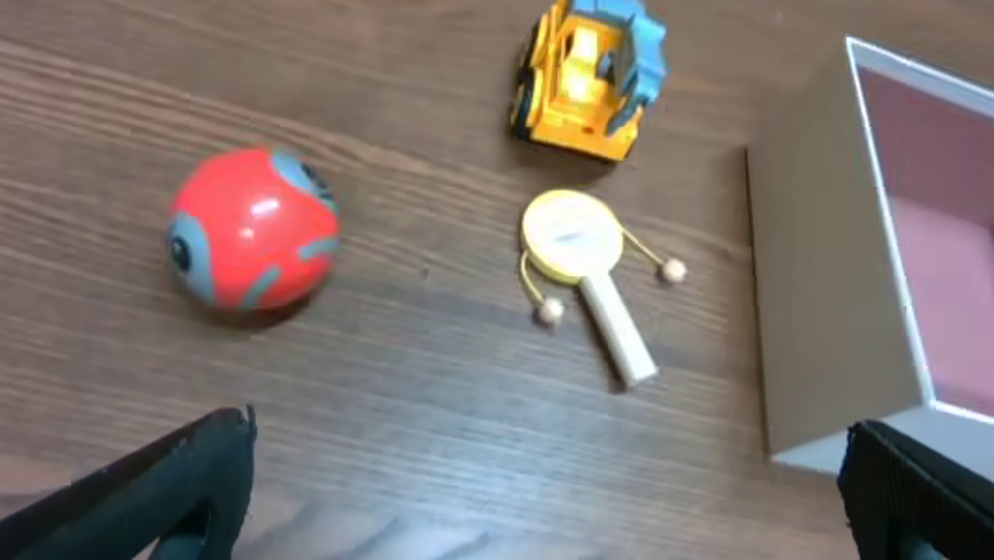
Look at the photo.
If the gripper's shell got scuffed by the red ball, which side, right or left in the camera's view, would the scuff most likely be on?
Left.

Turn the picture a full 360 degrees. Is the yellow toy truck now to the left or right of the red ball?
Right.

Printing this photo line by line beginning at the top, would the yellow toy truck start printing earlier than the red ball?
Yes.

